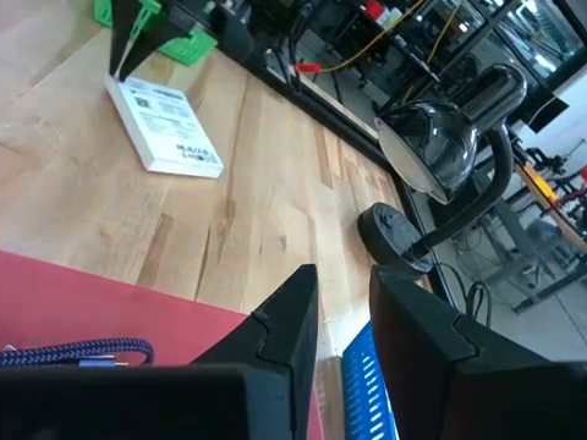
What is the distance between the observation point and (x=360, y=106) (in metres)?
3.563

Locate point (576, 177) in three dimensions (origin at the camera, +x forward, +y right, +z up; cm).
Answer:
(321.8, 238.8, 35.5)

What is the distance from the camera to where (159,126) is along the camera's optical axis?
0.379 meters

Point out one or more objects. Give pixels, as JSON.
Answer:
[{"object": "braided cable", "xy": [40, 356]}]

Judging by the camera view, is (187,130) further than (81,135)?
Yes

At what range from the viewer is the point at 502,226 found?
3317mm

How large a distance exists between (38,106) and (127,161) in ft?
0.253

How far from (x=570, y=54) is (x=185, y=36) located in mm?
4968

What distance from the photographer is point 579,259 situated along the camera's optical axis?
308.1 centimetres

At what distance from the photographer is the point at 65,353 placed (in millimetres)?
214

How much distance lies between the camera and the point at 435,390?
0.066 m

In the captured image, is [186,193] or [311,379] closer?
[311,379]

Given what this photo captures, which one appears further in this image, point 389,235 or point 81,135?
point 389,235

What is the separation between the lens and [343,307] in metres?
0.418

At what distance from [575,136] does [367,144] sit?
413.7cm

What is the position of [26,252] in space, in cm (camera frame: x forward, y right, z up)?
(24.8, -16.1, -2.0)

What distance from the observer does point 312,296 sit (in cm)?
8.5

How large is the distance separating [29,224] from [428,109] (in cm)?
36.7
